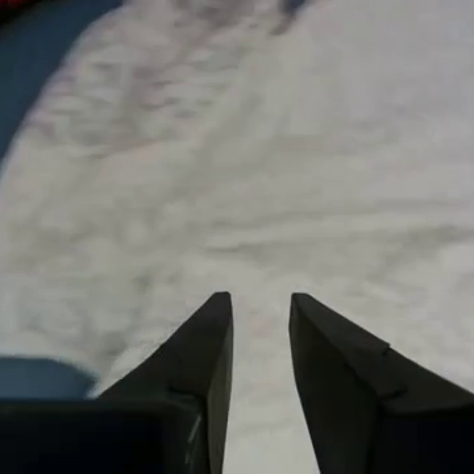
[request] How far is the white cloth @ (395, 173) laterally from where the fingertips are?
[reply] 12.3 centimeters right
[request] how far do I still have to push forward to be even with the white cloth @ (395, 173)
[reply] ~24.9 centimeters
